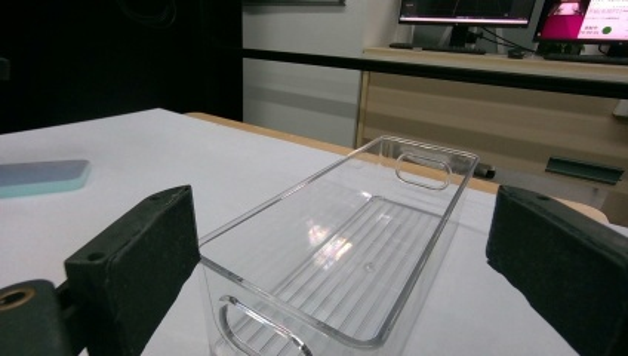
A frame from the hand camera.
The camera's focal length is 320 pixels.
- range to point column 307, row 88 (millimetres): 1636
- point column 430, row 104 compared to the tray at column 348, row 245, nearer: tray at column 348, row 245
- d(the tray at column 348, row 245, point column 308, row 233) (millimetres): 45
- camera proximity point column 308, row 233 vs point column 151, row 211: point column 151, row 211
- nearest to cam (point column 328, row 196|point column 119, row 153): point column 328, row 196
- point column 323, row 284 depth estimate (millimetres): 236
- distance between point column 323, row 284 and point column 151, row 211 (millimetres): 181
